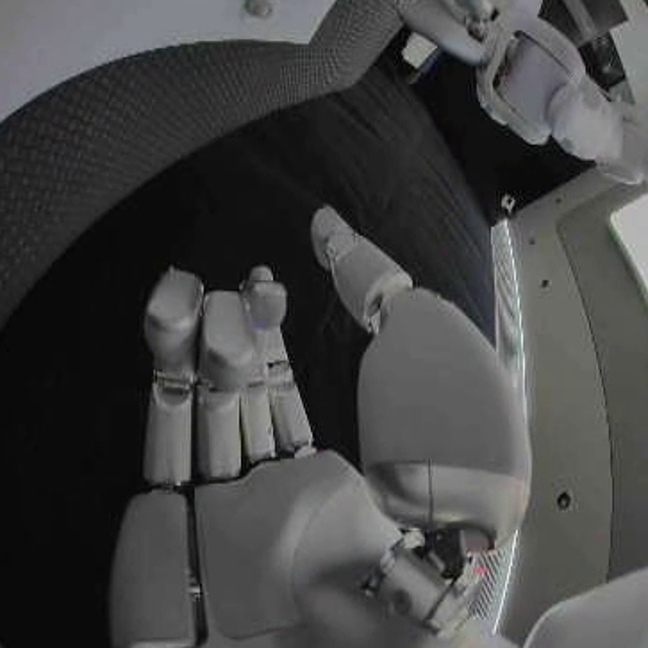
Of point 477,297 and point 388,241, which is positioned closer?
point 388,241

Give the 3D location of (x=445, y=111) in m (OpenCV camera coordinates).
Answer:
(1.271, -1.741, 1.923)

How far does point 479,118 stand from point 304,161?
225.4cm

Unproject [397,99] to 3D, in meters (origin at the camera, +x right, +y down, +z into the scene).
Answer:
(0.602, -1.442, 1.555)

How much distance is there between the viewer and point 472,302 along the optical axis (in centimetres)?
162.6

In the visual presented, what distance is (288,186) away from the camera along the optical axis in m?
0.82

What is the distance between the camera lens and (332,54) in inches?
13.39

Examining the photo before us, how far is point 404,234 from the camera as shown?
1.21m

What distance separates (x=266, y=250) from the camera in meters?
0.73

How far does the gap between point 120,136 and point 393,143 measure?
1.58m

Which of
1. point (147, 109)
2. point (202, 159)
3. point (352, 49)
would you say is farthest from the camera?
point (202, 159)

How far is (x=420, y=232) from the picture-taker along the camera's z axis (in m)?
1.31

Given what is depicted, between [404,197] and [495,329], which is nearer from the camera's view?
[404,197]

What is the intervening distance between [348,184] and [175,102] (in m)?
0.94

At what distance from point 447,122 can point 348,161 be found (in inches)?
72.93

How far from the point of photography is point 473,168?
7.234 ft

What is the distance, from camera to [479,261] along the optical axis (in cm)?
189.6

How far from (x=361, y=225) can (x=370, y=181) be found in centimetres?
27.0

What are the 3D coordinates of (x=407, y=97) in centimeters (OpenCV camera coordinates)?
(76.9, -162.0, 171.0)

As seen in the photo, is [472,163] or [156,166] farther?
[472,163]

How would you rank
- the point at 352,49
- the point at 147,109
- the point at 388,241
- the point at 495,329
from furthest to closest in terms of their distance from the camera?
the point at 495,329, the point at 388,241, the point at 352,49, the point at 147,109

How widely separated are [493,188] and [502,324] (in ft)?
4.47

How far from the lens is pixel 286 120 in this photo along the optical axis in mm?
864
